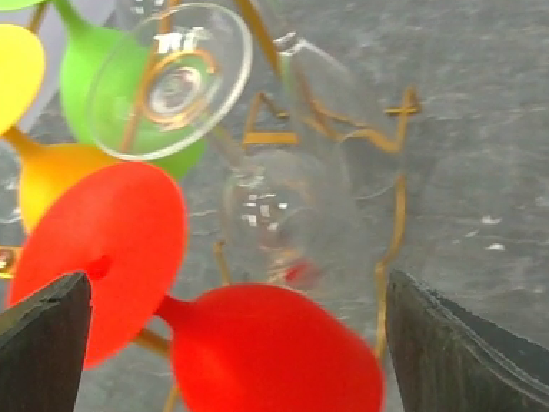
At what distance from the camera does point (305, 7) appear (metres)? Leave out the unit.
0.702

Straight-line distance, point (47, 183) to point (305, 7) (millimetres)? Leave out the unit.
473

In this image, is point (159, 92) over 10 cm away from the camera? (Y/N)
Y

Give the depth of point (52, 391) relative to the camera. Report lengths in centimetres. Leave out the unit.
11.6

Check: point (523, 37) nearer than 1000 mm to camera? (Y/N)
Y

